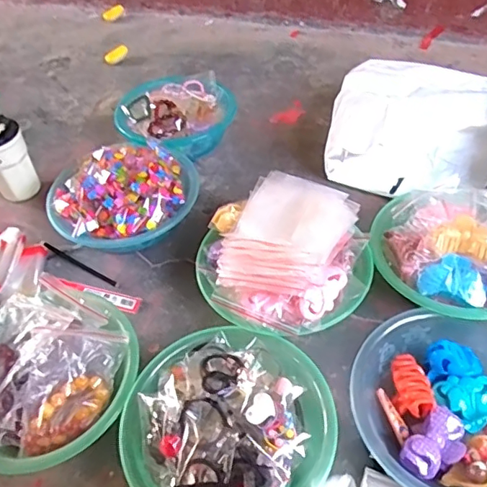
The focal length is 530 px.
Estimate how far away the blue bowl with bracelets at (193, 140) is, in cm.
101.6
